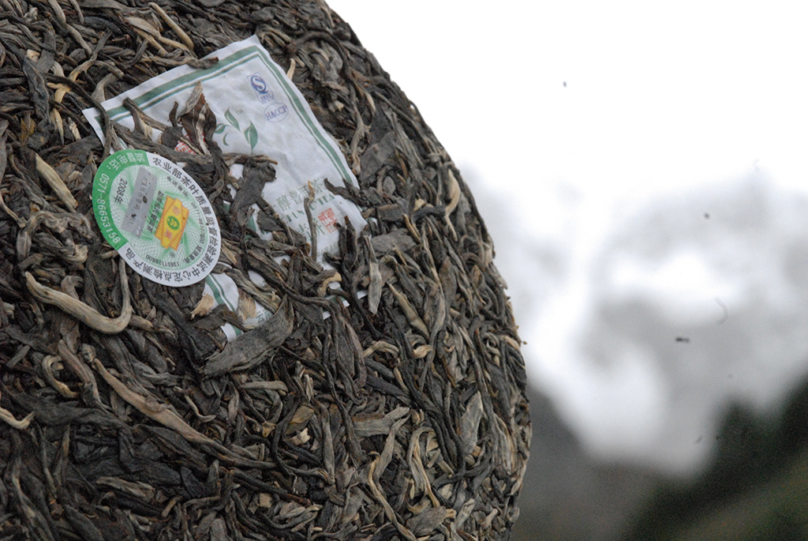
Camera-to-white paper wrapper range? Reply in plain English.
It's about 10.4 inches away.
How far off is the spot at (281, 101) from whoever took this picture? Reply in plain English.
I'd say 10.7 inches.
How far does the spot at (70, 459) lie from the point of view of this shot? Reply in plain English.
9.2 inches from the camera.
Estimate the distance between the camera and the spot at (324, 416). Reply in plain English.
It's roughly 10.0 inches from the lens.
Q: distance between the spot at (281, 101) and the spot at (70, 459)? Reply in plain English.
That's roughly 3.9 inches.
